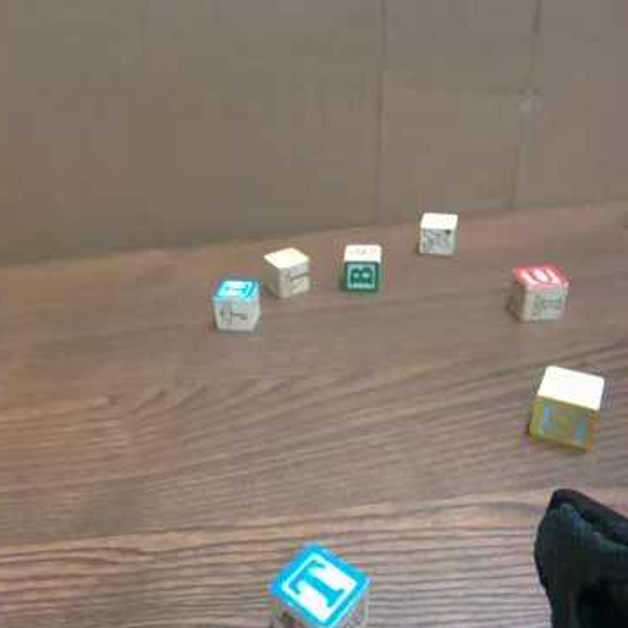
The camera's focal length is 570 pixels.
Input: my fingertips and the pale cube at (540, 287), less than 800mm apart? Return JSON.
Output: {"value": true}
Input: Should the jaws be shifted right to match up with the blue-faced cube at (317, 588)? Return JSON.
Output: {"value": true}
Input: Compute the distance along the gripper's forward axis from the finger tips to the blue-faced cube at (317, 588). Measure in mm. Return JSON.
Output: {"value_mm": 87}
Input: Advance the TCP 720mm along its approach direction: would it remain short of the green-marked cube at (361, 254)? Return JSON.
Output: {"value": false}
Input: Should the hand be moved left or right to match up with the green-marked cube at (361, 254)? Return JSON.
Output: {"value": "right"}
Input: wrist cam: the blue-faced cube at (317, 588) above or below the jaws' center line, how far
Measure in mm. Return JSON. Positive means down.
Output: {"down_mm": 126}
